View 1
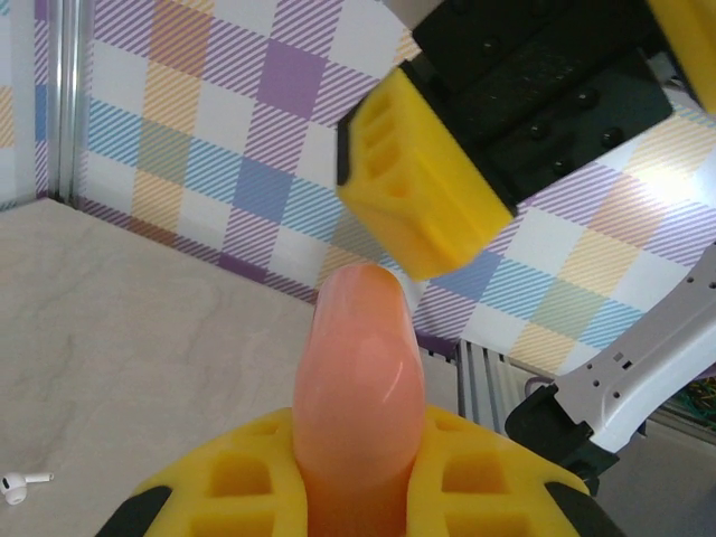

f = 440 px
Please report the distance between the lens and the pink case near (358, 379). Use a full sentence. The camera depth at the pink case near (358, 379) is 2.4 inches.
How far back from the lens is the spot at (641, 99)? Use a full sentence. The estimated depth of the spot at (641, 99) from the camera is 5.0 inches.
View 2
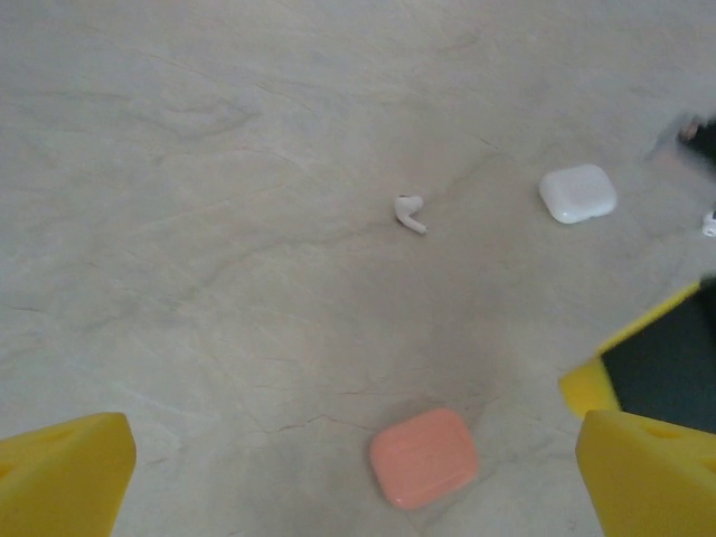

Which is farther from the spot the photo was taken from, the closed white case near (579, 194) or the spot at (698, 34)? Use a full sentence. Of the closed white case near (579, 194) and the spot at (698, 34), the one farther from the camera is the spot at (698, 34).
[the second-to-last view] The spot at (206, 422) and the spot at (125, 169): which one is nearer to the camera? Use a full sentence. Out of the spot at (206, 422) and the spot at (125, 169), closest to the camera is the spot at (206, 422).
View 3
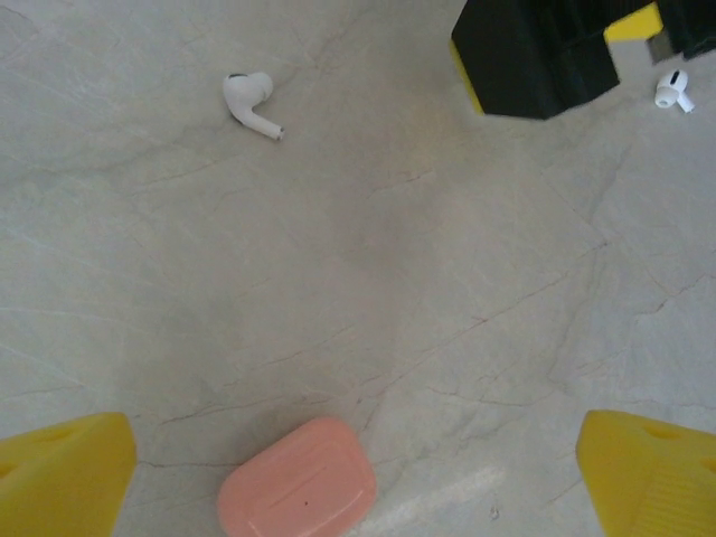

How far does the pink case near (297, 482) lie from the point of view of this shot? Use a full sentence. As far as I can tell, the pink case near (297, 482) is 6.7 inches from the camera.
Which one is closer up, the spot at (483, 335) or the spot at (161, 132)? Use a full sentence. Of the spot at (161, 132) and the spot at (483, 335), the one nearer the lens is the spot at (161, 132).
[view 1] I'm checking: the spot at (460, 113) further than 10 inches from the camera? no
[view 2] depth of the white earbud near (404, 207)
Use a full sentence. The white earbud near (404, 207) has a depth from the camera of 12.6 inches.
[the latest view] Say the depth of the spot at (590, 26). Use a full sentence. As far as I can tell, the spot at (590, 26) is 5.7 inches from the camera.
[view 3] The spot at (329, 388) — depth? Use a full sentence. The depth of the spot at (329, 388) is 7.7 inches.
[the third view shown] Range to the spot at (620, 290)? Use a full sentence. The estimated depth of the spot at (620, 290) from the camera is 10.0 inches.
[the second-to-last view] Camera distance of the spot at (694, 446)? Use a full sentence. The camera sees the spot at (694, 446) at a depth of 2.8 inches.
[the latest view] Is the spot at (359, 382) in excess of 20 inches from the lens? no
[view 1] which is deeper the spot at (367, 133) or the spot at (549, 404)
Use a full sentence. Between the spot at (549, 404) and the spot at (367, 133), the one that lies farther from the camera is the spot at (549, 404).
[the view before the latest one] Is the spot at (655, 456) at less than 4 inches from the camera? yes
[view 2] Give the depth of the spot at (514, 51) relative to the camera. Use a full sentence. Seen from the camera, the spot at (514, 51) lies at a depth of 16.7 inches.
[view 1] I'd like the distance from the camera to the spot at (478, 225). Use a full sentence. The range from the camera to the spot at (478, 225) is 3.9 inches.
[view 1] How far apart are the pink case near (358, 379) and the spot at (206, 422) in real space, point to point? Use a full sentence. The distance from the pink case near (358, 379) to the spot at (206, 422) is 17.0 inches.
